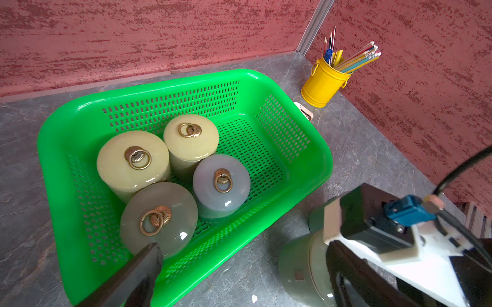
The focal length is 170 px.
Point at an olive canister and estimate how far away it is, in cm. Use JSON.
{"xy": [134, 155], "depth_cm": 21.3}
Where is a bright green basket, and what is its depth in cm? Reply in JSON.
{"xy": [267, 133], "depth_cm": 41.0}
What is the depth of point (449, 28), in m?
0.433
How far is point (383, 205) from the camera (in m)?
0.123
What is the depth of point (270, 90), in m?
0.379
